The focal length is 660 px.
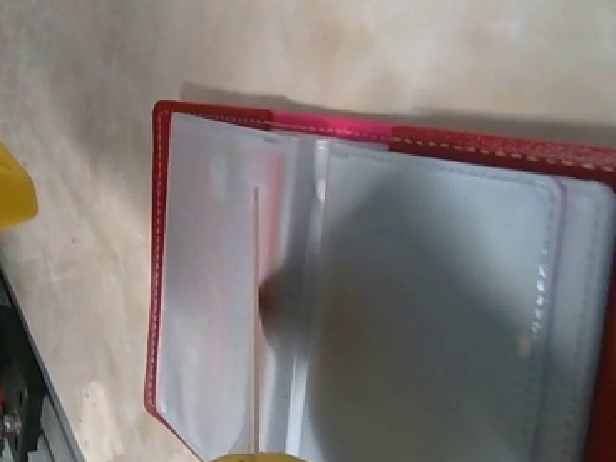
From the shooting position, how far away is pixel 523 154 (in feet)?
0.345

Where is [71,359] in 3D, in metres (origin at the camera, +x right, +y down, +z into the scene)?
(-0.116, 0.063, 0.314)

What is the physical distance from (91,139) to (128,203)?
0.160 ft

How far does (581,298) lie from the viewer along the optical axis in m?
0.094

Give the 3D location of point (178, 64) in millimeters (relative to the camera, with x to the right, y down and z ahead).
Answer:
(-42, -53, 210)

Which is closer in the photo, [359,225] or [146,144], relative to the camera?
[359,225]

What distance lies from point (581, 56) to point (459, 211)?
3.0 centimetres

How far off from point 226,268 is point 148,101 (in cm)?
9.0

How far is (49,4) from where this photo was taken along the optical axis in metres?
0.322

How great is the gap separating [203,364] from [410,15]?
106 millimetres

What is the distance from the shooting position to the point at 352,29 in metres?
0.143

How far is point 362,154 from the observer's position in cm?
13.0

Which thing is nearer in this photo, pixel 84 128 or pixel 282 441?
pixel 282 441

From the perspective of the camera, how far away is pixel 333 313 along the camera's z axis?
0.140 metres

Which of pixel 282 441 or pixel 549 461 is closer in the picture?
pixel 549 461

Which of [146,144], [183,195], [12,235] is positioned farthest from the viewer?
[12,235]

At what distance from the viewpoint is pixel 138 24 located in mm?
234

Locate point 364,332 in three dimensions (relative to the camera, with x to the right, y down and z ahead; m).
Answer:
(0.011, 0.020, 0.133)

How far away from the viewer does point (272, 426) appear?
0.159m

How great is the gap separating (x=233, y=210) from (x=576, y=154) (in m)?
0.089

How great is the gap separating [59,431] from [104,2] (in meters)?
0.219

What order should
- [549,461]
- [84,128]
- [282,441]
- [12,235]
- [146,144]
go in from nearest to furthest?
[549,461] < [282,441] < [146,144] < [84,128] < [12,235]

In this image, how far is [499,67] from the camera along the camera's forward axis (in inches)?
4.49
